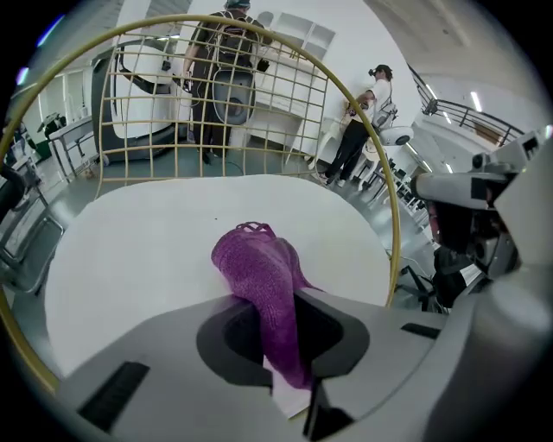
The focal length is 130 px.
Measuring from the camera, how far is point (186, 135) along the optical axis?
1.23 meters

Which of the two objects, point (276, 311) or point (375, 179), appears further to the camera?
point (375, 179)

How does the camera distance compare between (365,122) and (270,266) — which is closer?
(270,266)

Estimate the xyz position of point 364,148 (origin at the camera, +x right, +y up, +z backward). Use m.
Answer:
(1.217, 1.050, -1.509)

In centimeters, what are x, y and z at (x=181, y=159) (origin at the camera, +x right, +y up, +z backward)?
(-90.3, 59.7, -99.1)

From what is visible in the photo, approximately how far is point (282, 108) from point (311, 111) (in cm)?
65.0

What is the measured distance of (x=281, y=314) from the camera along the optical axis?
0.07 m

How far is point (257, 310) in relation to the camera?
0.248ft

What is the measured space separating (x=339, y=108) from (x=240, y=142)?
1481mm

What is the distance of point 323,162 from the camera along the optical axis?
2.15 meters

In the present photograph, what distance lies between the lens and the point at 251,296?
0.253 ft

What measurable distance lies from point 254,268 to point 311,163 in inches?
76.60

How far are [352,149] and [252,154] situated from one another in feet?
4.13

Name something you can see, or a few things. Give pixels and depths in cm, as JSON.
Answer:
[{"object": "purple knitted cloth", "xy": [258, 271], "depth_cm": 8.3}]

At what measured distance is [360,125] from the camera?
1265 mm

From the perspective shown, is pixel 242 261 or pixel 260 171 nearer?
pixel 242 261

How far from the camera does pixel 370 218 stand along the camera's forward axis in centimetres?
140.5

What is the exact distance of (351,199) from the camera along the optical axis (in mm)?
1571
